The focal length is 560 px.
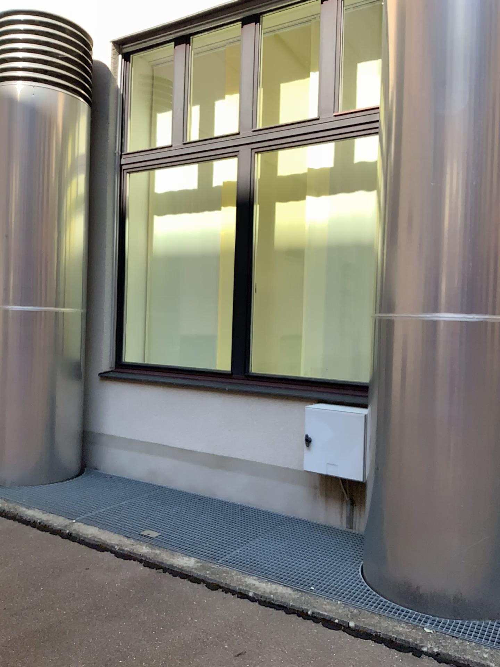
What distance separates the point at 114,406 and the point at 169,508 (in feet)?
4.07

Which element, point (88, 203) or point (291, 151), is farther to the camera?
point (88, 203)

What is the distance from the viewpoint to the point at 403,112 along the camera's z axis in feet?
8.31

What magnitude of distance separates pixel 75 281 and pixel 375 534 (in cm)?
296

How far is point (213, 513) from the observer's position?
365 cm

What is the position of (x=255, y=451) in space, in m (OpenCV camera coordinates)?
(0.03, 0.84, 3.94)

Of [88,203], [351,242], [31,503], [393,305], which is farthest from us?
[88,203]

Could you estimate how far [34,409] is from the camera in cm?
421

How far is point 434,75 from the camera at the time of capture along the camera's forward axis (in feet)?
8.05

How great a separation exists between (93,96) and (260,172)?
1522 mm

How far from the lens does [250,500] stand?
12.9 ft

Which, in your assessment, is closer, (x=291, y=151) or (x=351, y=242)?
(x=351, y=242)

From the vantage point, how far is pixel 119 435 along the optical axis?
182 inches

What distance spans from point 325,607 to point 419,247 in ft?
5.46

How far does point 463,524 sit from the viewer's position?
7.96ft

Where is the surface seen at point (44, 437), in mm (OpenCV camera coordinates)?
(-1583, 813, 4266)

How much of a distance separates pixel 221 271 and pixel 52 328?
1451 mm

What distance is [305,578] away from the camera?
2.75m

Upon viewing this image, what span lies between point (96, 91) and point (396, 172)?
10.2 ft

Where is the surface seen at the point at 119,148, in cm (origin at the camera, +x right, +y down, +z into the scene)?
(-114, -159, 484)

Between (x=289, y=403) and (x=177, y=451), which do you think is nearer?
(x=289, y=403)

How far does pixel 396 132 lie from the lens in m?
2.56

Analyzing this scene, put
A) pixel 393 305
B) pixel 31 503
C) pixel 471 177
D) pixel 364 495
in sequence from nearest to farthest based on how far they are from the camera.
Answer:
pixel 471 177 < pixel 393 305 < pixel 364 495 < pixel 31 503
